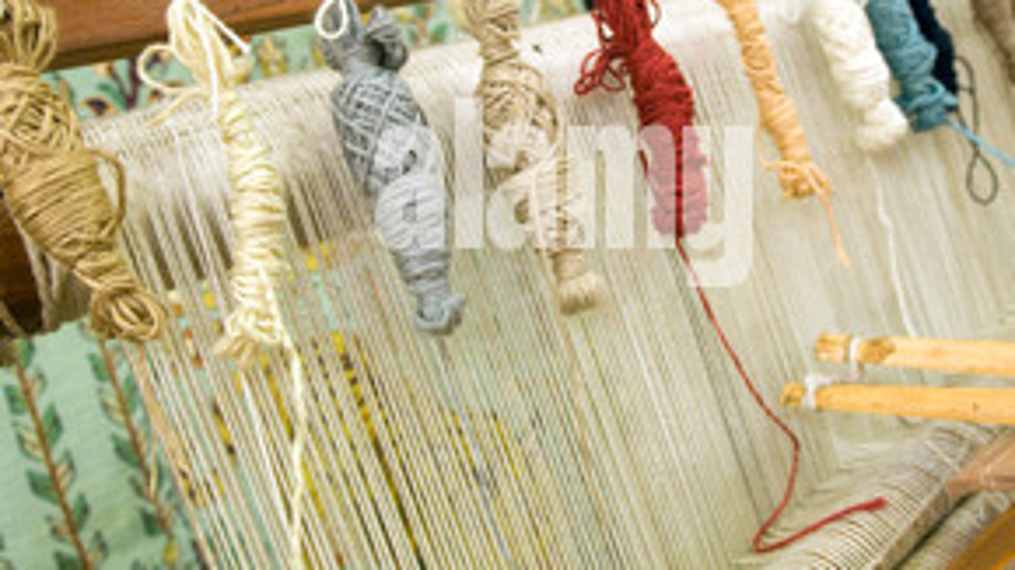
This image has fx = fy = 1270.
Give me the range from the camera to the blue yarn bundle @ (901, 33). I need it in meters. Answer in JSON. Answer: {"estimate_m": 0.709}
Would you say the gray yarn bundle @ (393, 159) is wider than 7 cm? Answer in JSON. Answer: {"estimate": false}
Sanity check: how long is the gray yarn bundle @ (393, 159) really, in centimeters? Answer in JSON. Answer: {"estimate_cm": 13.5}
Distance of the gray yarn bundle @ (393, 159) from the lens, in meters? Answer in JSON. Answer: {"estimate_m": 0.493}
